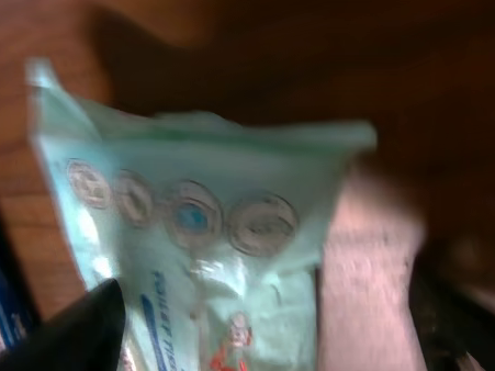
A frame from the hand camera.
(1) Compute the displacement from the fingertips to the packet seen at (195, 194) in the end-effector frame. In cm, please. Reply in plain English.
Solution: 1 centimeter left, 4 centimeters up and 1 centimeter back, relative to the hand.
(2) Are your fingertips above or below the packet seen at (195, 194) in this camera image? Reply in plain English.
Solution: The fingertips appear below the packet seen at (195, 194) in the camera image.
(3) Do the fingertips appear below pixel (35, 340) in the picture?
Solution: No.
